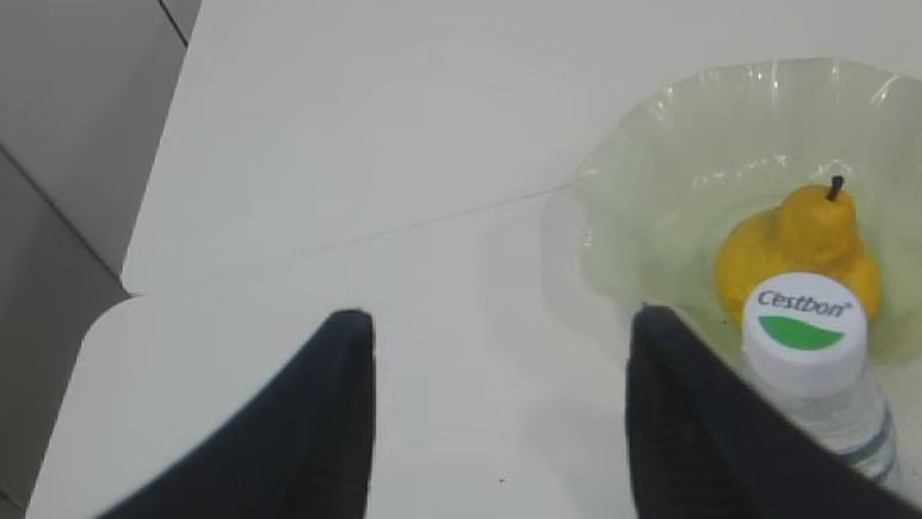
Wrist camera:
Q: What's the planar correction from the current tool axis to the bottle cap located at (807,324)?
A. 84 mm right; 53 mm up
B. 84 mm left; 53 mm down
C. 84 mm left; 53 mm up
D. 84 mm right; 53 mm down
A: D. 84 mm right; 53 mm down
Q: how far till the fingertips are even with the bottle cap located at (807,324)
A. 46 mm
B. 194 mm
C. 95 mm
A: C. 95 mm
